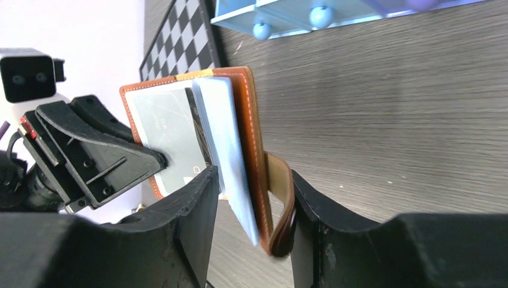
is the brown card holder at (269, 171) too far away for the fingertips if they can only reach 4 centimetres? -> Nope.
With the chessboard at (184, 52) as reference, answer right or left: where is the brown card holder at (269, 171) in the image? -> Right.
Does moving the gripper forward 15 centimetres result in the fingertips stopping short of the chessboard at (184, 52)? -> Yep.
For the chessboard at (184, 52) to reach the brown card holder at (269, 171), which vertical direction in the image does it need to move? -> Down.
